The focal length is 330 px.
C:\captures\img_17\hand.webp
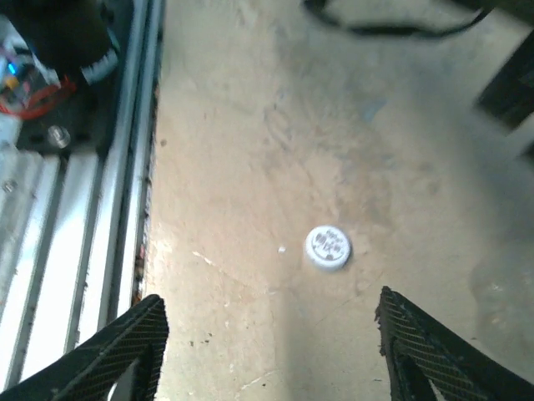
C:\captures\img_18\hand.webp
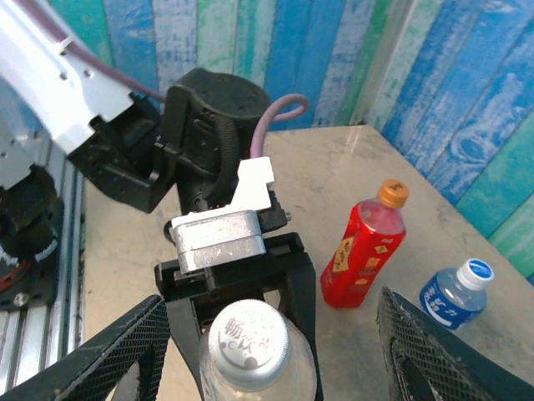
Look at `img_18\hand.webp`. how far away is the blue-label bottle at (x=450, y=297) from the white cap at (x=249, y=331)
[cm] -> 35.1
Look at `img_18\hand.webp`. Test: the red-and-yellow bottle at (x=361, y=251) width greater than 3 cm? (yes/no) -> yes
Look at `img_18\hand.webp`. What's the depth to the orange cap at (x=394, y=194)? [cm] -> 34.7
